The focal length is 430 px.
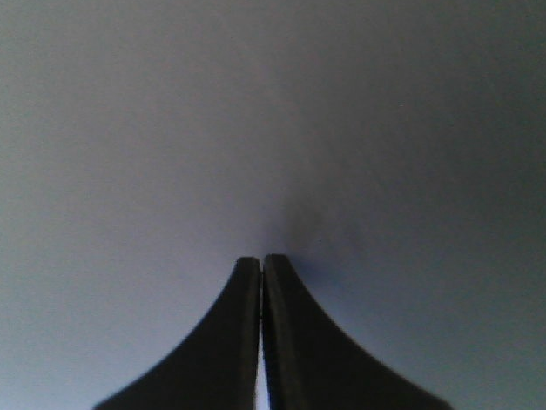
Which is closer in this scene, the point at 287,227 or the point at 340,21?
the point at 340,21

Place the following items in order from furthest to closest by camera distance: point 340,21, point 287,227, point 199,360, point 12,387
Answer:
point 12,387, point 287,227, point 340,21, point 199,360

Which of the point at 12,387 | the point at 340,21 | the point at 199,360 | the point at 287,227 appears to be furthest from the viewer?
the point at 12,387

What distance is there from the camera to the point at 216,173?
116 millimetres

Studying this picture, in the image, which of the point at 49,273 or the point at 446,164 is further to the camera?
the point at 49,273

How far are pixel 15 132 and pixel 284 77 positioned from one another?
3.05 inches

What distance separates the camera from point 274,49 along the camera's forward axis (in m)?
0.102

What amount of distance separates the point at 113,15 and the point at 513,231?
0.112 meters

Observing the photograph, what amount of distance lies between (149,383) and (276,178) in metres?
0.062

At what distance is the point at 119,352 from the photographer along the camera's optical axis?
0.146m

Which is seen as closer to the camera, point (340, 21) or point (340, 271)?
point (340, 21)

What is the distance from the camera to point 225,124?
0.110 m

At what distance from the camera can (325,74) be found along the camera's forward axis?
0.333 ft

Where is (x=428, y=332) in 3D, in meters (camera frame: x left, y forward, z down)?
(-0.043, 0.122, 0.035)

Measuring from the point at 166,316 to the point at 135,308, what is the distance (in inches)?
0.41

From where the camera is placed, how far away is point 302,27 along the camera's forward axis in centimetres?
9.9

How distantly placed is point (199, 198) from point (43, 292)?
0.212 ft

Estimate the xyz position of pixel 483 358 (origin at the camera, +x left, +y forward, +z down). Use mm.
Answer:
(-58, 122, 42)

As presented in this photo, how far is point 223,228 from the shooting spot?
0.122 metres

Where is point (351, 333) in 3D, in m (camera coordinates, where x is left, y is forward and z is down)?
(-0.022, 0.125, 0.037)

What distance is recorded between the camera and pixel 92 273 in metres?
0.135

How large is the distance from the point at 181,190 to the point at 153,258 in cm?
2.5

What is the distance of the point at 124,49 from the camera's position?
0.107 m
